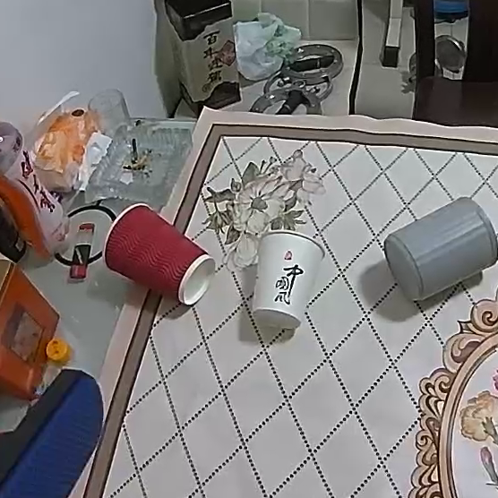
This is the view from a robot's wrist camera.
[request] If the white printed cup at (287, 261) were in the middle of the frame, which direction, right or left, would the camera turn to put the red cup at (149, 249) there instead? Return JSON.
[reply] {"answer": "left"}
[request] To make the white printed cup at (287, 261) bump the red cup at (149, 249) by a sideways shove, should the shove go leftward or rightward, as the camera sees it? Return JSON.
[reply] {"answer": "leftward"}
